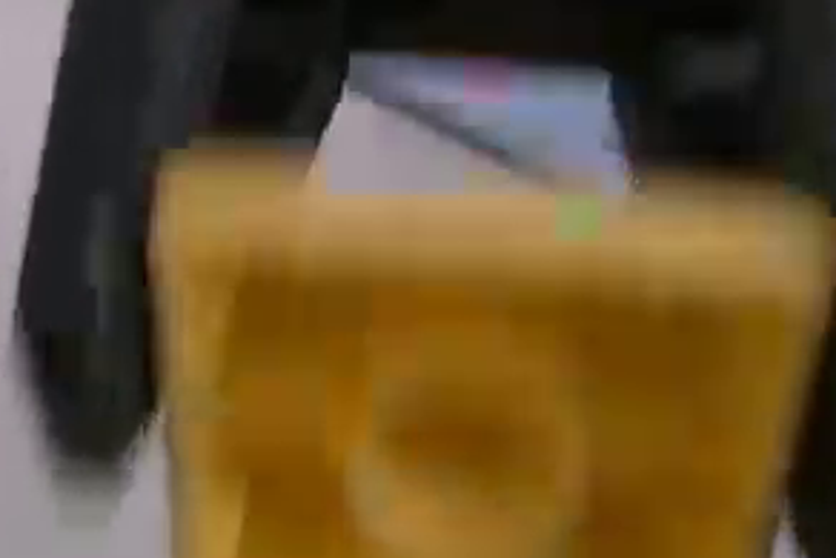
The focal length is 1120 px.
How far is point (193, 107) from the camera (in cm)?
5.9
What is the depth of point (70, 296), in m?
0.053
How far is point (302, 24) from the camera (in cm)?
11.0
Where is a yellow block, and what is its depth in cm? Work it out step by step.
Location: (482, 522)
Opposite edges: (173, 490), (780, 490)
Apparent span = 780 - 173 = 607 px
Actual span ≈ 3.1 cm
Distance from the camera = focal length * actual span / apparent span = 1120 * 3.1 / 607 = 5.7 cm
